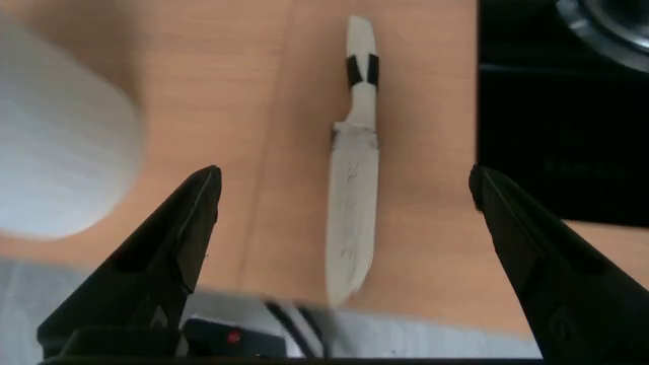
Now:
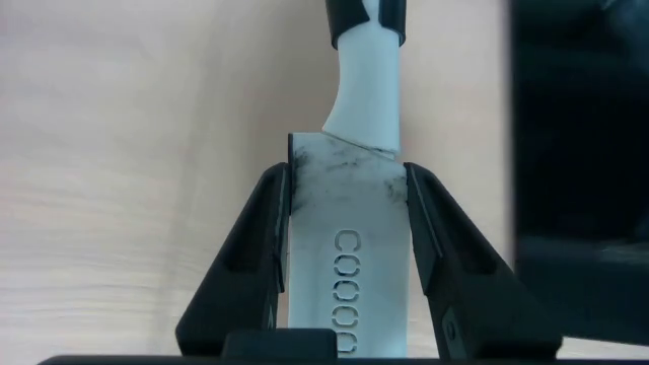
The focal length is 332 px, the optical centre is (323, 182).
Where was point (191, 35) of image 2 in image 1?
[261, 35]
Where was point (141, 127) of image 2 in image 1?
[230, 95]
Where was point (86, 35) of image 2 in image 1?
[193, 38]
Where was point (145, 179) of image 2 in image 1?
[234, 129]
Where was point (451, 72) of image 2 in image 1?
[445, 51]
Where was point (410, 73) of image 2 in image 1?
[415, 53]
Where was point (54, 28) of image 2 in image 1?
[173, 35]
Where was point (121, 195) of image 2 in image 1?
[219, 138]
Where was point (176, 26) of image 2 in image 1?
[252, 29]
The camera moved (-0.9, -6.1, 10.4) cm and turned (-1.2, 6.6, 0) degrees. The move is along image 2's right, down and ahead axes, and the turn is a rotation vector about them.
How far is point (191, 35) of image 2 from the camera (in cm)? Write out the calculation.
Same point in image 1: (261, 35)
Lens distortion: small
Without the rotation = (261, 35) rotated by (1.2, -6.6, 0) degrees = (220, 22)
Disparity in x = 220 − 191 = 29 px
Pixels from centre = 220 − 323 = -103 px
Depth = (focal length × move right − pixels from centre × move ahead) ÷ disparity = (332 × (-0.9) − (-103) × 10.4) ÷ 29 = (-298.8 − (-1071.2)) ÷ 29 = 772.4 ÷ 29 = 26.6 cm
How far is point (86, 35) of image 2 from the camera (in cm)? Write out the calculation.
Same point in image 1: (193, 38)
Lens distortion: small
Without the rotation = (193, 38) rotated by (1.2, -6.6, 0) degrees = (145, 21)
Disparity in x = 145 − 86 = 59 px
Pixels from centre = 145 − 323 = -178 px
Depth = (focal length × move right − pixels from centre × move ahead) ÷ disparity = (332 × (-0.9) − (-178) × 10.4) ÷ 59 = (-298.8 − (-1851.2)) ÷ 59 = 1552.4 ÷ 59 = 26.3 cm
